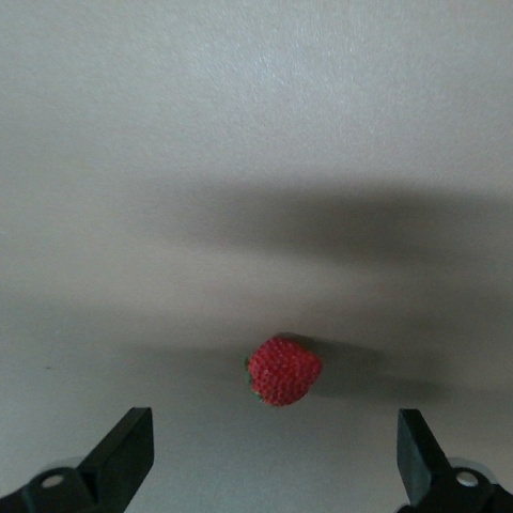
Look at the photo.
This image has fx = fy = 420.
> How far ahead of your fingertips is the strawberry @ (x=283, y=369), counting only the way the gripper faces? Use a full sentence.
The forward distance from the fingertips along the gripper's pointing direction to the strawberry @ (x=283, y=369) is 0.9 inches.
